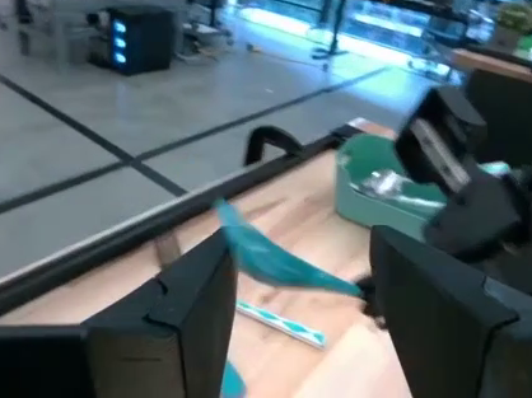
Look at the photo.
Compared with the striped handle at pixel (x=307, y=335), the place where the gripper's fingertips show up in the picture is higher.
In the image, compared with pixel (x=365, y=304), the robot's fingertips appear higher.
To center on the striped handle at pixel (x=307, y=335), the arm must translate right.
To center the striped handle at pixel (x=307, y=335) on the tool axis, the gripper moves 3 cm to the right and 22 cm down.
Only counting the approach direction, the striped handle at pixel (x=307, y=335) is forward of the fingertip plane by 21 cm.
